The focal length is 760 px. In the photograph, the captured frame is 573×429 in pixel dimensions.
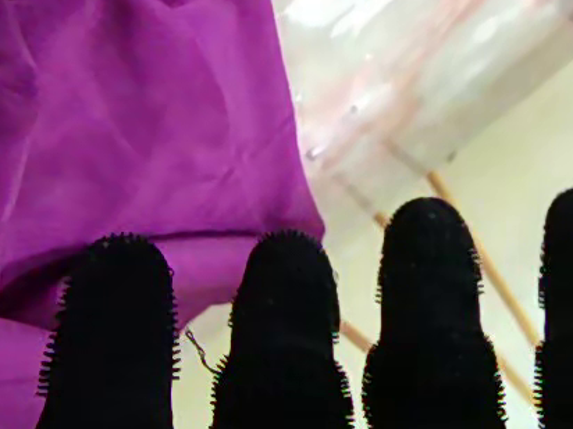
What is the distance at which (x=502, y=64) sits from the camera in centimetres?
49.8

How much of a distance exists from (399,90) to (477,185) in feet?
1.093

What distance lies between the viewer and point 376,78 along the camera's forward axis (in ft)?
1.131

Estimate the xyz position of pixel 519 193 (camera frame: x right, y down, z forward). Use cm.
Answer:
(22.0, -1.9, 69.5)

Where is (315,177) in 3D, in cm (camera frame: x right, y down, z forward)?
(1.7, -2.0, 40.9)

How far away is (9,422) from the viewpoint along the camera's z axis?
0.332 m

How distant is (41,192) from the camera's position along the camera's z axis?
230mm

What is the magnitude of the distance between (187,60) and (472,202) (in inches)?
21.00

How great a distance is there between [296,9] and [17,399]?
178mm

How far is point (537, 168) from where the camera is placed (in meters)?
0.699

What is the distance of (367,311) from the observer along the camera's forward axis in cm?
65.2

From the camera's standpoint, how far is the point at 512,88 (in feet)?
1.933

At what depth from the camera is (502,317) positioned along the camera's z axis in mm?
669

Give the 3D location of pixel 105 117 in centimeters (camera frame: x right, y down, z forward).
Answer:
(-4.7, -2.7, 21.7)

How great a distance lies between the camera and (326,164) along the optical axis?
401 mm

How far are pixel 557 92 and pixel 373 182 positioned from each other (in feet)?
0.974
